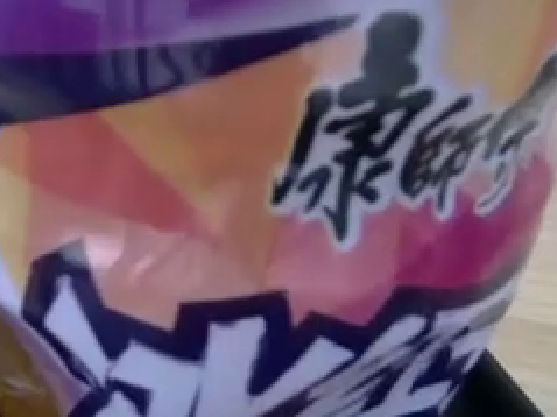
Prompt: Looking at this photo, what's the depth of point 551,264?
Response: 11.0 in.

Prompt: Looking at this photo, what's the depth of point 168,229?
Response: 2.3 in.

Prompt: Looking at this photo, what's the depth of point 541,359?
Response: 9.6 in.

